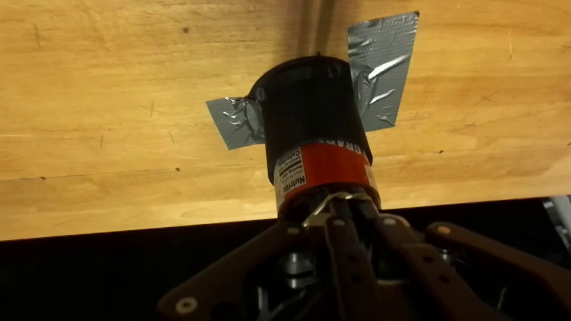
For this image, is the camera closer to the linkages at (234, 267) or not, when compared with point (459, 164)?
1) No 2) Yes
2
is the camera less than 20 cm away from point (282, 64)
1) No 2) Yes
1
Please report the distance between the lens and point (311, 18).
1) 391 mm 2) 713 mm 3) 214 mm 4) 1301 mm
3
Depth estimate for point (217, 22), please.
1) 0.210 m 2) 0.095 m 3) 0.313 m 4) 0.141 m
1
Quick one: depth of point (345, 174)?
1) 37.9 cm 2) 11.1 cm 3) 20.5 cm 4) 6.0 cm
3
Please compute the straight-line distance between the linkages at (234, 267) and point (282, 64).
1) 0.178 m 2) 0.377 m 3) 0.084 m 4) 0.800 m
1
